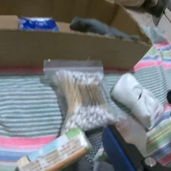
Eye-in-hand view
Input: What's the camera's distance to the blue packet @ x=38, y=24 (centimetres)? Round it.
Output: about 24 centimetres
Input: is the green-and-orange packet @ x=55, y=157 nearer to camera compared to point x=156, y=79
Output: yes
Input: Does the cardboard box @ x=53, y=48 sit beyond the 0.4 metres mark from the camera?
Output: no
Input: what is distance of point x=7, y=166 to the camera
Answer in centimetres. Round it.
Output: about 14 centimetres
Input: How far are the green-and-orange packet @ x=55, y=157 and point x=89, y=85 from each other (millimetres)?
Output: about 94 millimetres
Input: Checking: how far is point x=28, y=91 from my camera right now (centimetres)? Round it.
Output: about 19 centimetres
